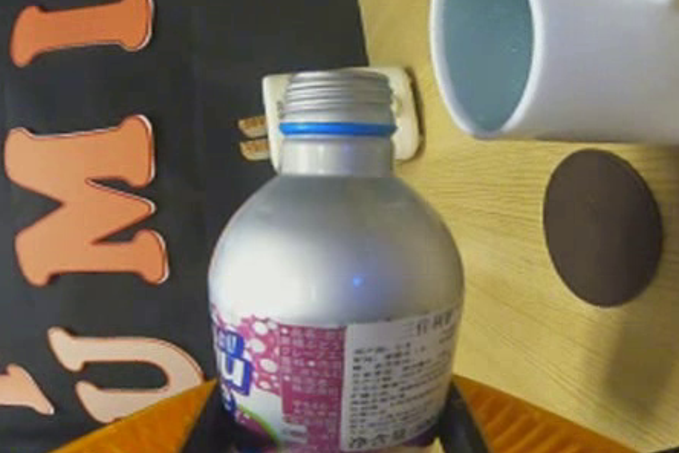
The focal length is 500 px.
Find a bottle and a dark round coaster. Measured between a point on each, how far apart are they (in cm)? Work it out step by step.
Bottle: at (335, 263), depth ≈ 10.3 cm
Dark round coaster: at (600, 207), depth ≈ 23.0 cm
Difference in the image plane ≈ 14.3 cm
Depth difference = 23.0 − 10.3 = 12.7 cm
Distance = √(difference in the image plane² + depth difference²) = √(14.3² + 12.7²) = 19.1 cm
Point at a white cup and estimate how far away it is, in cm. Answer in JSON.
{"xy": [600, 46], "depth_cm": 11.2}
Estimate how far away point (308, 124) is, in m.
0.112
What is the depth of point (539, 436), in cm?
10.0
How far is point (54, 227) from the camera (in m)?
0.902
